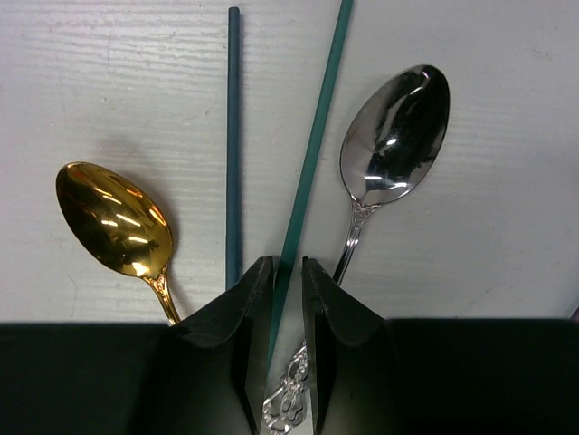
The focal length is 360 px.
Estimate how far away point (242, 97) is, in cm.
13.7
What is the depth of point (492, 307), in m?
0.15
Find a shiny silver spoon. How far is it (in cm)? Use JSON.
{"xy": [393, 140], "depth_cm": 12.2}
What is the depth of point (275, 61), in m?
0.13
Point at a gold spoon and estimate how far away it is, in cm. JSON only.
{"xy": [115, 221], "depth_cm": 13.0}
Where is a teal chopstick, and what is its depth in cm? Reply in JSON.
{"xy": [318, 126], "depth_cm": 13.8}
